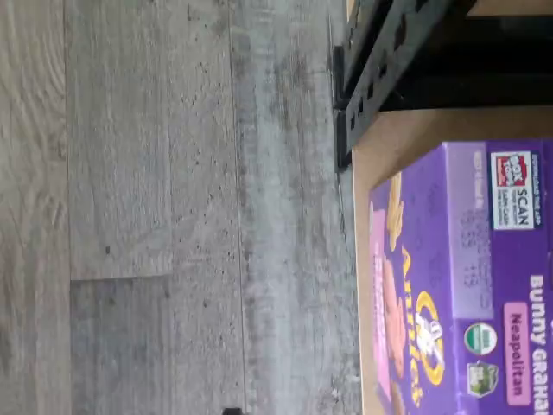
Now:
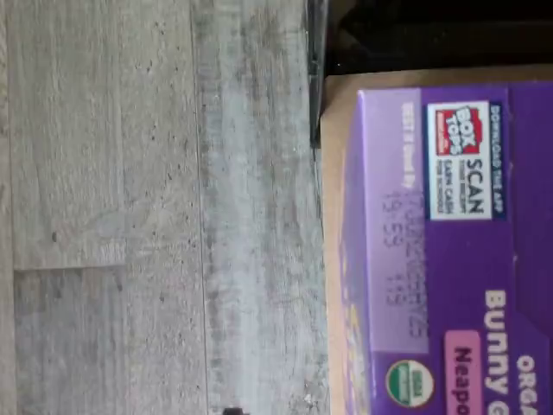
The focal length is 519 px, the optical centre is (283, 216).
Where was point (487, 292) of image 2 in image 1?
[531, 277]
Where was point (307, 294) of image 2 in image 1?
[333, 300]
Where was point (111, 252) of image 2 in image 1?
[160, 264]
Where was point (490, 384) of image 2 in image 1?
[534, 338]
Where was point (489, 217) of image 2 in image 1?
[532, 227]
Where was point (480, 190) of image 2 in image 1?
[526, 210]
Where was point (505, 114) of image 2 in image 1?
[541, 160]
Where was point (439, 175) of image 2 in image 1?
[499, 200]
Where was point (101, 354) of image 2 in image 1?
[150, 354]
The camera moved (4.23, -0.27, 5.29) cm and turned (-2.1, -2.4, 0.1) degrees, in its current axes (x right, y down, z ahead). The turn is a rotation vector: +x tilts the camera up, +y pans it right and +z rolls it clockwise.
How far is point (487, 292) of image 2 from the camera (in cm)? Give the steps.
Same point in image 1: (531, 277)
Lens distortion: small
With the camera's turn undone = (531, 277) rotated by (2.1, 2.4, -0.1) degrees = (557, 258)
Parallax in x = 557 - 487 = 70 px
Pixels from centre = 557 - 283 = 274 px
Depth = (focal length * move right - pixels from centre * move ahead) / parallax = (519 * 4.23 - 274 * 5.29) / 70 = (2195.37 - 1449.46) / 70 = 745.91 / 70 = 10.7 cm
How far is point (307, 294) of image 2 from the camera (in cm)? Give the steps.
Same point in image 1: (333, 300)
Lens distortion: small
With the camera's turn undone = (333, 300) rotated by (2.1, 2.4, -0.1) degrees = (355, 281)
Parallax in x = 355 - 307 = 48 px
Pixels from centre = 355 - 283 = 72 px
Depth = (focal length * move right - pixels from centre * move ahead) / parallax = (519 * 4.23 - 72 * 5.29) / 48 = (2195.37 - 380.88) / 48 = 1814.49 / 48 = 37.8 cm
